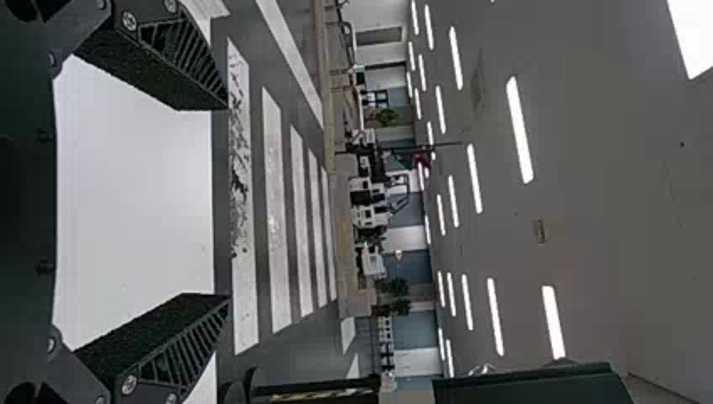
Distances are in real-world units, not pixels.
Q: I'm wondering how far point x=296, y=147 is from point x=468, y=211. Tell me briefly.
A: From point x=468, y=211 to point x=296, y=147 it is 427.3cm.
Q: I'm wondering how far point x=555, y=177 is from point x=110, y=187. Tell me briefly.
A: From point x=110, y=187 to point x=555, y=177 it is 381.2cm.
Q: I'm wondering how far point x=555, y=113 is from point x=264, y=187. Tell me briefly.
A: From point x=264, y=187 to point x=555, y=113 it is 278.0cm.
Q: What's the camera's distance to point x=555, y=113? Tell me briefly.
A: The depth of point x=555, y=113 is 341.7cm.
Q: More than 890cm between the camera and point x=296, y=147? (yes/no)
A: no
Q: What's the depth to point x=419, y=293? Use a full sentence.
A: Relative to the camera, point x=419, y=293 sits at a depth of 1452.3cm.
